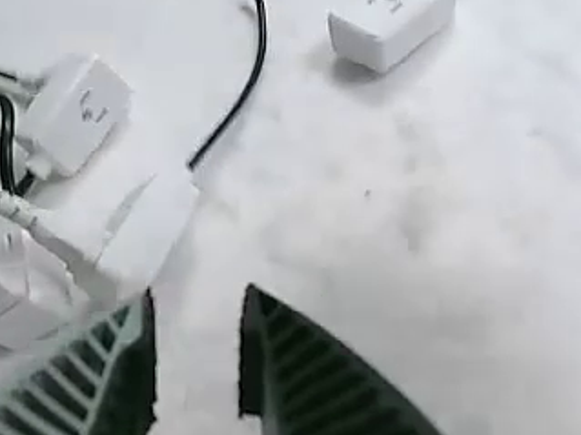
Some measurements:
**Question:** Pixel <59, 20>: less than 7 in from camera? Write 1 for yes and 0 for no.
**Answer:** 0

**Question:** Tell me the distance between the camera and pixel <281, 284>. Measure in inches. Number only.
**Answer:** 11.3

**Question:** For the log: distance between pixel <352, 286> and pixel <301, 44> in inches? Number only.
**Answer:** 4.8

**Question:** Distance of pixel <301, 44> from the lens in inches? Number only.
**Answer:** 13.9

**Question:** ok so pixel <75, 20> and pixel <90, 155>, which one is further away from the camera in this shot
**Answer:** pixel <75, 20>

**Question:** Where along the depth axis is pixel <352, 286>, counting from the camera in inches? Number only.
**Answer:** 11.1

